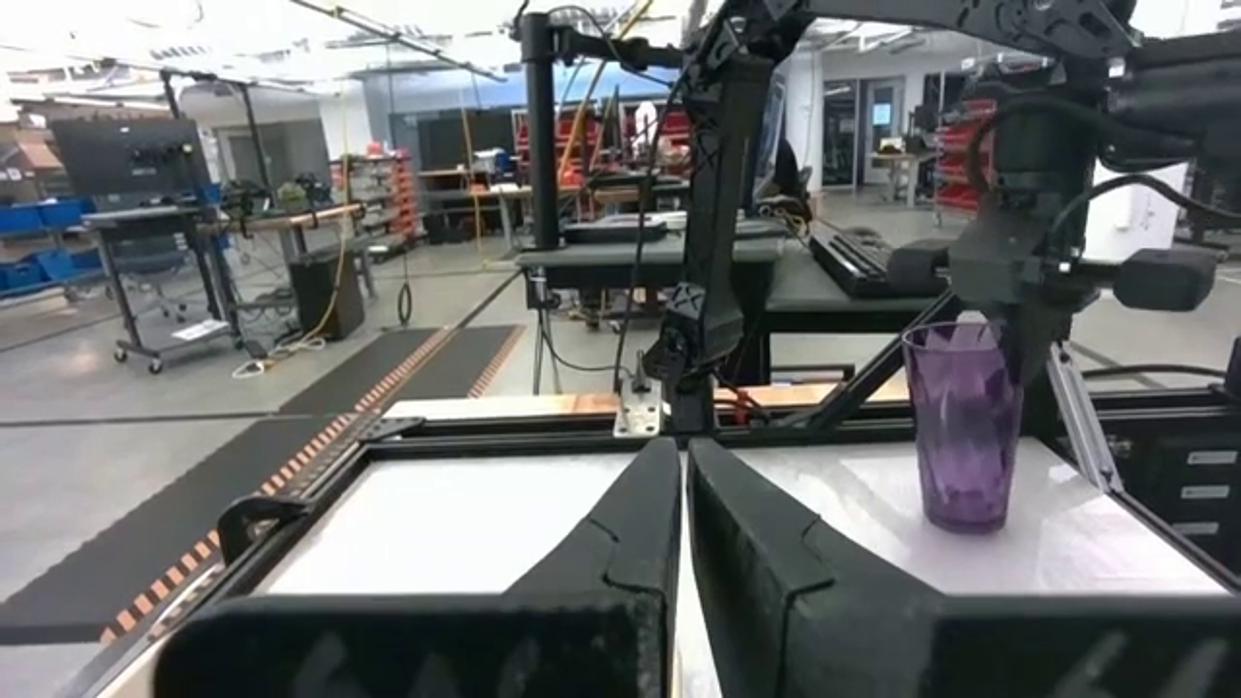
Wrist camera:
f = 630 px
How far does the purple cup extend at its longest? Approx. 17.6 centimeters
